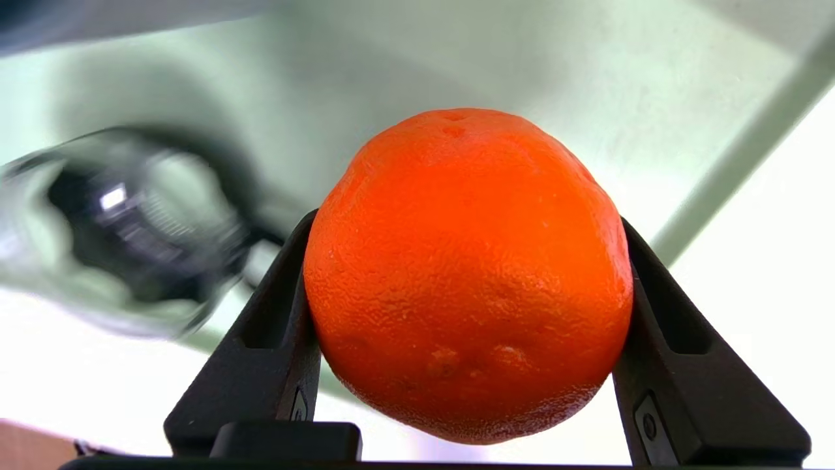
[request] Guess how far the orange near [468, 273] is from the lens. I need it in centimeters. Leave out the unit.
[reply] 7.2
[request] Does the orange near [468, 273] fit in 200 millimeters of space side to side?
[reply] yep
